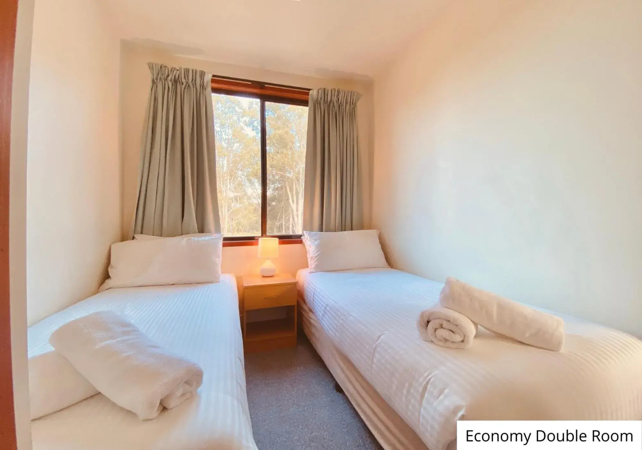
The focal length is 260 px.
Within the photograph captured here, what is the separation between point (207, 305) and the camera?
60.7 inches

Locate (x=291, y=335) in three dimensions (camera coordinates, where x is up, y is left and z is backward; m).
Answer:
(-0.94, 0.25, -2.26)

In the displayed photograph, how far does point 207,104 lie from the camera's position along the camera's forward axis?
7.95 feet

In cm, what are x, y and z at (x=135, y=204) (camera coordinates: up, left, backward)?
(17, 158, -226)

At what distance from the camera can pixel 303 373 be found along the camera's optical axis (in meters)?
1.87

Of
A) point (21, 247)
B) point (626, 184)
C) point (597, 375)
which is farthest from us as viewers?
point (626, 184)

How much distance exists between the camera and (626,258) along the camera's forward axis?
1113 millimetres

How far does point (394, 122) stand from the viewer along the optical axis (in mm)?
2639

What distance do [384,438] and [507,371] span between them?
663mm

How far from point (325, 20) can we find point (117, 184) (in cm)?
211

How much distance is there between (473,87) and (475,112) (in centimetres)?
17

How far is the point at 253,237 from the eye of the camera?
8.86 feet

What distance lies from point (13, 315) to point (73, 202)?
1666mm

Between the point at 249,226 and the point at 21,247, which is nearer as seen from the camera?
the point at 21,247

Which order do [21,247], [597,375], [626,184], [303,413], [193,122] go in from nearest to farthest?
[21,247]
[597,375]
[626,184]
[303,413]
[193,122]

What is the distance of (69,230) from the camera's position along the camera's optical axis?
1548mm

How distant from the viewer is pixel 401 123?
8.30 feet

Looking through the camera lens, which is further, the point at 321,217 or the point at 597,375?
the point at 321,217

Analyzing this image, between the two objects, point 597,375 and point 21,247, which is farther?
point 597,375

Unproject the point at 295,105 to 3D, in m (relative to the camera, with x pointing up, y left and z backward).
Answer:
(1.28, 0.27, -2.84)

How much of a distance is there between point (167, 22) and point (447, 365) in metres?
2.83

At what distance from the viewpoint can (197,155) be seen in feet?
7.95

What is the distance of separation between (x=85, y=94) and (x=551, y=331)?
9.06 ft
